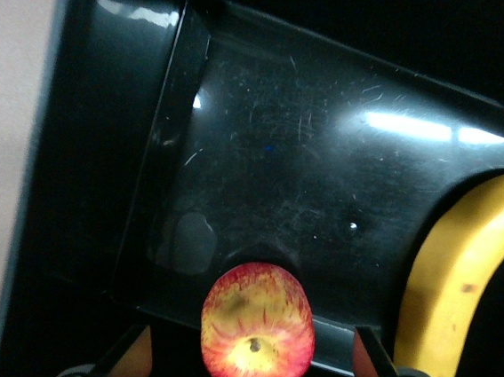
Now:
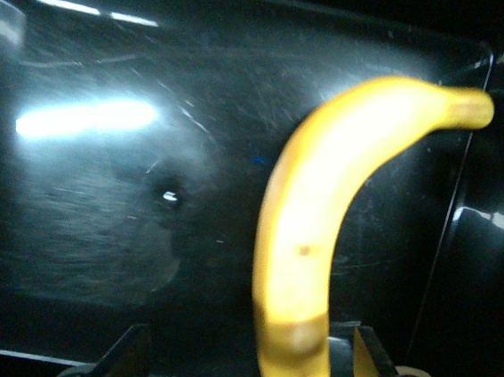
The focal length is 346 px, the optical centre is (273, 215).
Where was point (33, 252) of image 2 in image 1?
[229, 250]
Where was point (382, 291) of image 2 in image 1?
[488, 320]
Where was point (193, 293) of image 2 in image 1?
[345, 300]
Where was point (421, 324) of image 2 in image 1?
out of view
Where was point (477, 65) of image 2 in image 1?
out of view
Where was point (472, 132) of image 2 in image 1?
out of view
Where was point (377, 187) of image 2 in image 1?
hidden
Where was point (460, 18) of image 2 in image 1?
out of view
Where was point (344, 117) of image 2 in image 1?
out of view
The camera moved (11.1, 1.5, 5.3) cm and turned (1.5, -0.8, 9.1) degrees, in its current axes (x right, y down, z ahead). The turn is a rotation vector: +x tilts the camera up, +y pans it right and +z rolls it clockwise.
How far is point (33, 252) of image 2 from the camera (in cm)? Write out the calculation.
In image 1: (229, 250)
Lens distortion: small
Corrected for the turn = (229, 250) rotated by (-1.5, 0.8, -9.1) degrees = (241, 265)
Shift in x = 241 - 33 = 208 px
Pixels from centre = 241 - 273 = -32 px
Depth = (focal length * move right - pixels from centre * move ahead) / shift = (346 * 11.1 - (-32) * 5.3) / 208 = (3840.6 - (-169.6)) / 208 = 4010.2 / 208 = 19.3 cm
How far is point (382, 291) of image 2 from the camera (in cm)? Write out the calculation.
In image 1: (488, 320)
Lens distortion: small
Corrected for the turn = (488, 320) rotated by (-1.5, 0.8, -9.1) degrees = (511, 295)
Shift in x = 511 - 382 = 129 px
Pixels from centre = 511 - 273 = 238 px
Depth = (focal length * move right - pixels from centre * move ahead) / shift = (346 * 11.1 - 238 * 5.3) / 129 = (3840.6 - 1261.4) / 129 = 2579.2 / 129 = 20.0 cm
